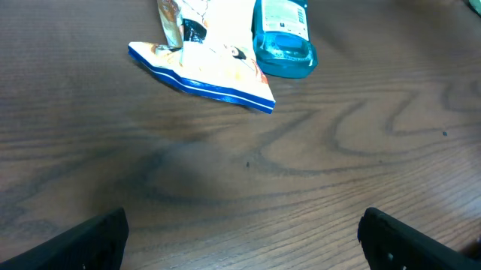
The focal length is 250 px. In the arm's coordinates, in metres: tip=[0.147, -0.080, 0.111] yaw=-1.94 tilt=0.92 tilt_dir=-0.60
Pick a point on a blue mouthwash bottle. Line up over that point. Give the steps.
Blue mouthwash bottle: pixel (286, 55)
Going straight down, the gripper lands at: (198, 235)
Error right in the picture: about 0.075 m
Error up in the picture: about 0.182 m
Picture right, in the arm's axes = (cos(yaw), sin(yaw)) = (cos(-1.94), sin(-1.94)) = (-0.361, -0.933)
Picture up, in the arm's axes = (-sin(yaw), cos(yaw)) = (0.933, -0.361)
Move = error right * picture right + error up * picture up = 0.075 * (-0.361, -0.933) + 0.182 * (0.933, -0.361) = (0.143, -0.136) m
Goal = tip + move = (0.147, -0.080) + (0.143, -0.136) = (0.290, -0.216) m
Distance to move = sqrt(0.143^2 + (-0.136)^2) = 0.197 m
Lined up already (within 0.02 m)? 0.197 >= 0.02, so no
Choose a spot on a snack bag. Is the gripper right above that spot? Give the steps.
Snack bag: pixel (206, 64)
Going straight down, the gripper lands at: (198, 235)
Error right in the picture: about -0.011 m (measured parallel to the ground, though from here the point appears right of the landing spot)
Error up in the picture: about 0.140 m
Picture right, in the arm's axes = (cos(yaw), sin(yaw)) = (cos(-1.94), sin(-1.94)) = (-0.361, -0.933)
Picture up, in the arm's axes = (-sin(yaw), cos(yaw)) = (0.933, -0.361)
Move = error right * picture right + error up * picture up = -0.011 * (-0.361, -0.933) + 0.140 * (0.933, -0.361) = (0.135, -0.040) m
Goal = tip + move = (0.147, -0.080) + (0.135, -0.040) = (0.282, -0.120) m
Distance to move = sqrt(0.135^2 + (-0.040)^2) = 0.141 m
Lined up (within 0.02 m)? 0.141 >= 0.02, so no
